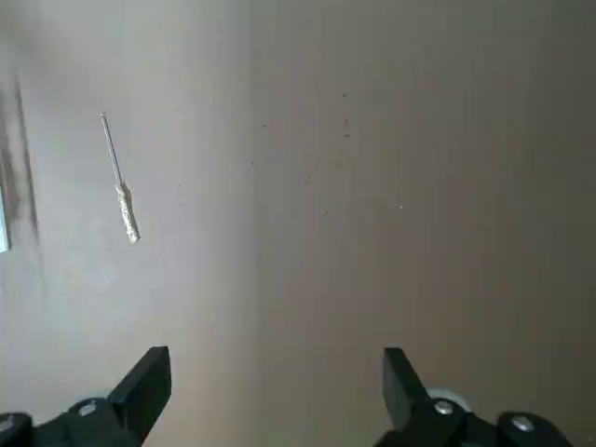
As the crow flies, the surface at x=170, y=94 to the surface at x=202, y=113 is 5.2 centimetres.
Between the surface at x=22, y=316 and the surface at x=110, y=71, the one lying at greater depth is the surface at x=22, y=316.
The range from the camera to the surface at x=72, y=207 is 55.6 centimetres.
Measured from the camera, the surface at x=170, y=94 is 51.8 centimetres away.
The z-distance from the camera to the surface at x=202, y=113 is 52.1 centimetres.
